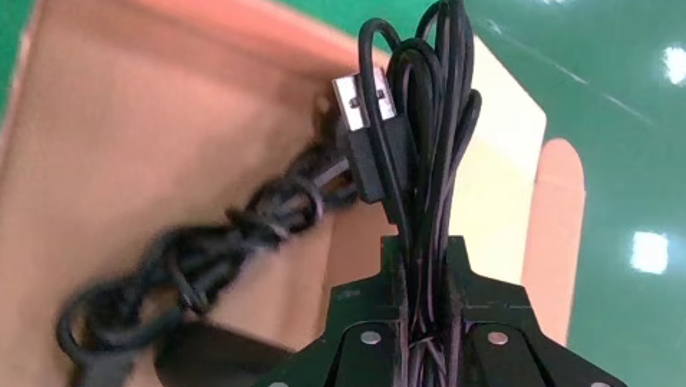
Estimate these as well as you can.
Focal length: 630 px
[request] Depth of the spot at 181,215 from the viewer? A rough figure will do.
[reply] Around 0.32 m.
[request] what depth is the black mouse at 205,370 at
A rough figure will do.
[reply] Around 0.27 m.
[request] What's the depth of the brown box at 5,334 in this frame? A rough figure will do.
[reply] Around 0.27 m.
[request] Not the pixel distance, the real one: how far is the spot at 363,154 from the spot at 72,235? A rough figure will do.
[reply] Around 0.19 m.
